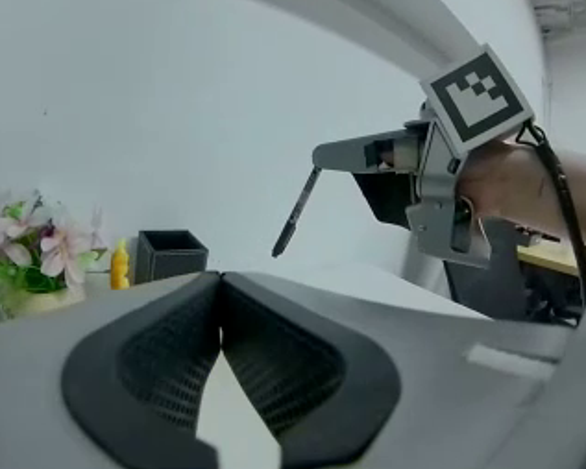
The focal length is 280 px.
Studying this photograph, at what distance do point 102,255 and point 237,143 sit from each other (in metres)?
0.297

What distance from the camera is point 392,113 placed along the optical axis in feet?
2.505

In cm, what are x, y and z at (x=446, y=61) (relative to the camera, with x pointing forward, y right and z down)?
(94.3, 64.9, -62.0)

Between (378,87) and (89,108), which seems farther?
(378,87)

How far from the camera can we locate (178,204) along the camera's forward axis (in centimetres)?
44.6

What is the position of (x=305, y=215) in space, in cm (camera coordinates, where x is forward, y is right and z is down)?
(64.7, 3.0, -4.3)

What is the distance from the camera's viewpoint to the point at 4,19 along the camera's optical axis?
16.7cm

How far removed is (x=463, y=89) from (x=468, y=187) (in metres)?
0.074

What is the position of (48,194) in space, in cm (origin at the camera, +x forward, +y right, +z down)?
(30.9, -34.8, -3.4)

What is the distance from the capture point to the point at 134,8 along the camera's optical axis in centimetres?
27.7

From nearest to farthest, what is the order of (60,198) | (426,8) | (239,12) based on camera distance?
1. (60,198)
2. (239,12)
3. (426,8)

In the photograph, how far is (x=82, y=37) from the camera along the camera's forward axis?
251 mm

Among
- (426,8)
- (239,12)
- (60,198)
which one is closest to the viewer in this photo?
(60,198)

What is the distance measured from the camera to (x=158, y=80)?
0.348 metres

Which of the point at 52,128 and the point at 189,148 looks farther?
the point at 189,148

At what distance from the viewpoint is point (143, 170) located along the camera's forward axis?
0.388m

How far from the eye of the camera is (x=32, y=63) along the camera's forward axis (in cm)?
22.2

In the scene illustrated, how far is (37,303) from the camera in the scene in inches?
9.76

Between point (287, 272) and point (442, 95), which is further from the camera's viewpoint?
point (287, 272)

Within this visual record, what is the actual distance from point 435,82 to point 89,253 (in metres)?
0.373

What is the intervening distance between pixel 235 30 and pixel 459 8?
739mm

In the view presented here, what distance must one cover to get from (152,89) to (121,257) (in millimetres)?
259

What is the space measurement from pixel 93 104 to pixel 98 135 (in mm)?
49
